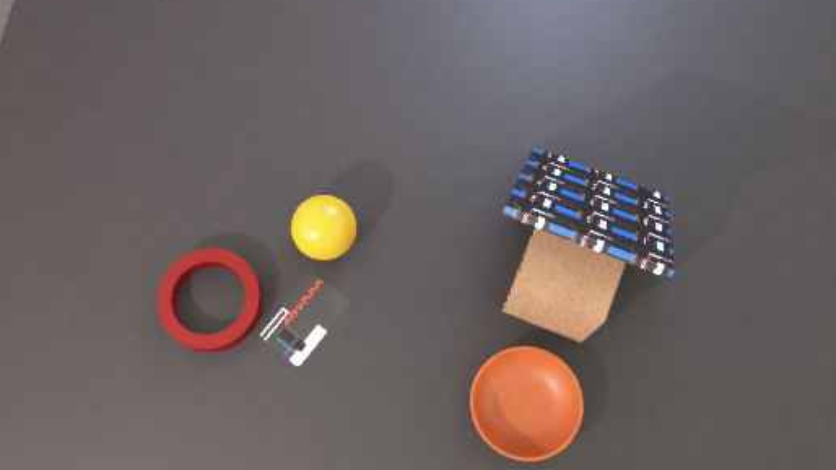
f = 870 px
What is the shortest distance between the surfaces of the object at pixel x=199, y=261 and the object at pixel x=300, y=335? approx. 0.3 in
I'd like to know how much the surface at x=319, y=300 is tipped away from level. approx. 0°
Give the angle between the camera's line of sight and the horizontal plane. approx. 74°
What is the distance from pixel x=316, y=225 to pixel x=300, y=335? approx. 4.7 in
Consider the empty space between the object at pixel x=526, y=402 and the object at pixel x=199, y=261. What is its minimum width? approx. 9.0 in
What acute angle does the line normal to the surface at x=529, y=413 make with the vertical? approx. 0°
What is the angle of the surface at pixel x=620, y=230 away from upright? approx. 38°
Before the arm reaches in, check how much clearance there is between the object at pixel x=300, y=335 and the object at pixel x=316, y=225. approx. 0.8 in
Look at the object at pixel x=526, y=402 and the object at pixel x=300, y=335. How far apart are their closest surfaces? approx. 6.0 in
